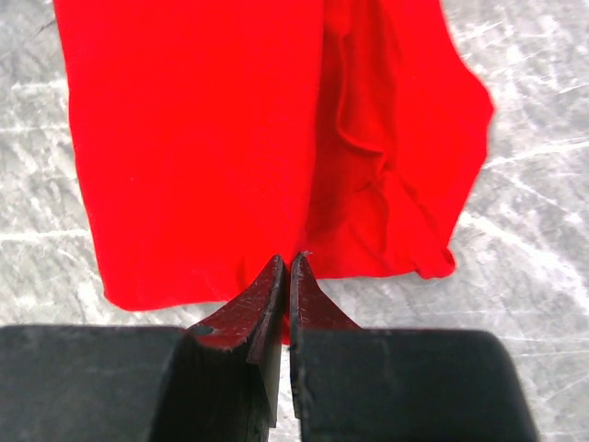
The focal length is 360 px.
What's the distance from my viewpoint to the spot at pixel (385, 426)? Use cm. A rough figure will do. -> The estimated depth of the spot at pixel (385, 426) from the camera is 3 cm.
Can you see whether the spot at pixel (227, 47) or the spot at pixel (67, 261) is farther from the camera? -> Seen from the camera, of the spot at pixel (227, 47) and the spot at pixel (67, 261) the further one is the spot at pixel (67, 261).
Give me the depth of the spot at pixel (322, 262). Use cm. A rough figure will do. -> The depth of the spot at pixel (322, 262) is 22 cm.
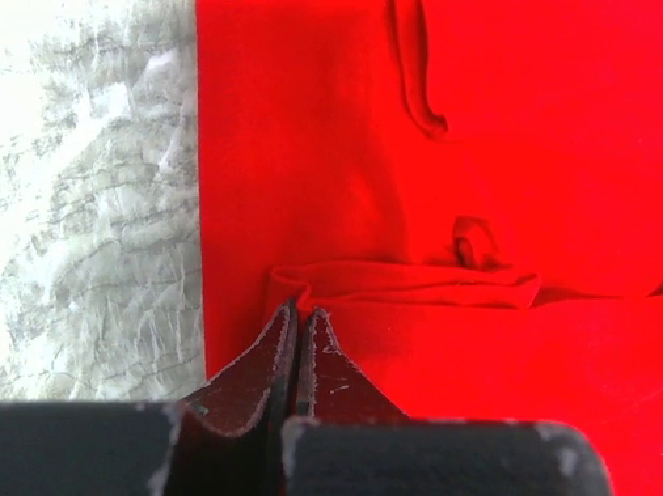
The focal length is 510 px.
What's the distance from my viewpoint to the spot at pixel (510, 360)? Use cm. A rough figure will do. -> The estimated depth of the spot at pixel (510, 360) from the camera is 19 cm.
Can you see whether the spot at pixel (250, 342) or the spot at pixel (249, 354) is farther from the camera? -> Seen from the camera, of the spot at pixel (250, 342) and the spot at pixel (249, 354) the further one is the spot at pixel (250, 342).
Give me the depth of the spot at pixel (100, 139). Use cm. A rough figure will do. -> The depth of the spot at pixel (100, 139) is 13 cm.
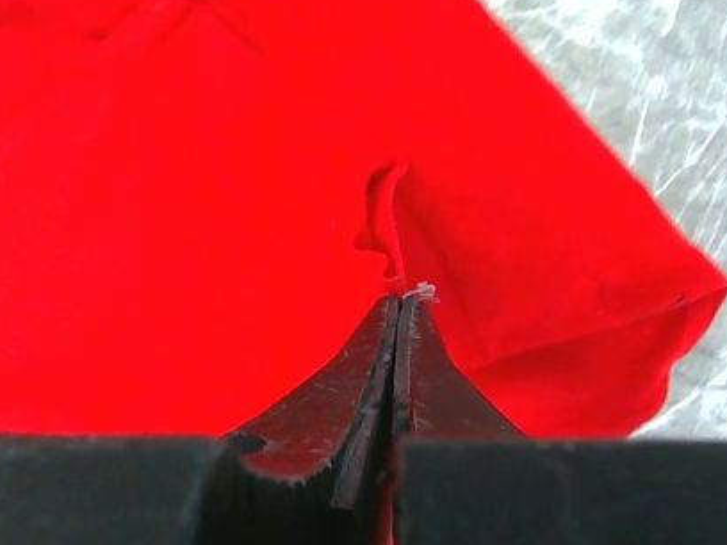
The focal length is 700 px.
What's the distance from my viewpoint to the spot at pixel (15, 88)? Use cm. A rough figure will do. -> The estimated depth of the spot at pixel (15, 88) from the camera is 19 cm.
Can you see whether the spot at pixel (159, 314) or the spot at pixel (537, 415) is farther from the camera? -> Seen from the camera, of the spot at pixel (159, 314) and the spot at pixel (537, 415) the further one is the spot at pixel (537, 415).
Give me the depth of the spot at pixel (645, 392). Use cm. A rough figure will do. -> The depth of the spot at pixel (645, 392) is 25 cm.
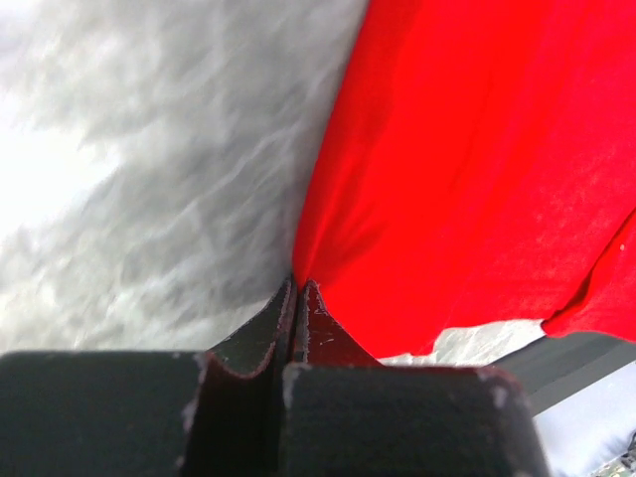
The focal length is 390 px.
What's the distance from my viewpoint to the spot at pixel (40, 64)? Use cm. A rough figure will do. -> The estimated depth of the spot at pixel (40, 64) from the camera is 9 cm.
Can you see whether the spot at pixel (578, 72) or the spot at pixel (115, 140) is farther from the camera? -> Seen from the camera, of the spot at pixel (578, 72) and the spot at pixel (115, 140) the further one is the spot at pixel (578, 72).
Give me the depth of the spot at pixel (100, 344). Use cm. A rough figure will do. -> The depth of the spot at pixel (100, 344) is 14 cm.
